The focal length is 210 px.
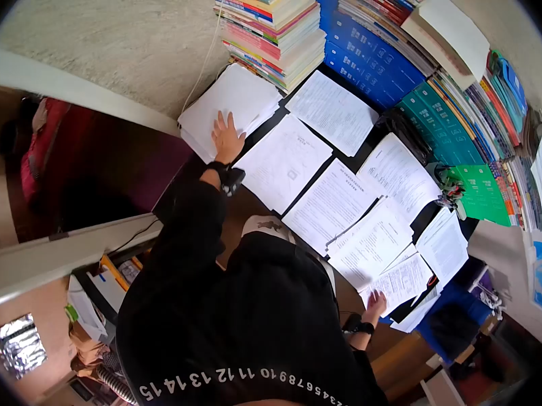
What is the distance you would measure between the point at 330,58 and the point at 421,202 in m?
0.635

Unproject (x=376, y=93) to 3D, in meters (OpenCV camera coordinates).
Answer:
(0.372, -0.378, 0.582)

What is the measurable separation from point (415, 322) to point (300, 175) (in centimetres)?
123.1

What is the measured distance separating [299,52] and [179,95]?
440mm

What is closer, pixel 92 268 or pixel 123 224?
pixel 92 268

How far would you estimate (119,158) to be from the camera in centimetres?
115.1

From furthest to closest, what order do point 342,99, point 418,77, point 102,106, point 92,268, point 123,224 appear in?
point 123,224 > point 92,268 > point 342,99 > point 102,106 > point 418,77

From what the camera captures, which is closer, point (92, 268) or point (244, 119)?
point (244, 119)

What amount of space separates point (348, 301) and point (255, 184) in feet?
3.657

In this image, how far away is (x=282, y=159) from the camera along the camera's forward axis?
0.713m

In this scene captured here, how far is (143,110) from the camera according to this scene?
54.7cm

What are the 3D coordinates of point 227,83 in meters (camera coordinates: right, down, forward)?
(-0.154, -0.427, 0.646)

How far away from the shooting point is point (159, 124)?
25.04 inches

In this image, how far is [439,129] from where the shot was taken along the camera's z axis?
0.451 meters

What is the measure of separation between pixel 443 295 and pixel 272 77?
1.519m

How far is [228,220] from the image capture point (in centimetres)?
101.7

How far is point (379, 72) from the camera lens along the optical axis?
47.7 cm

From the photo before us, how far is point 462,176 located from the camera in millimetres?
489

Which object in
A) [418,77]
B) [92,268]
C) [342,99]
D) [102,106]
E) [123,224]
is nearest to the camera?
[418,77]

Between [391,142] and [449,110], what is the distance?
0.935 ft

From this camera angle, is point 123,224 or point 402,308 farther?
point 123,224

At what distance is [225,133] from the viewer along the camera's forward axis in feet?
1.858

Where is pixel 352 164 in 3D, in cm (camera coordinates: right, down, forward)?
(29.0, -13.5, 68.6)
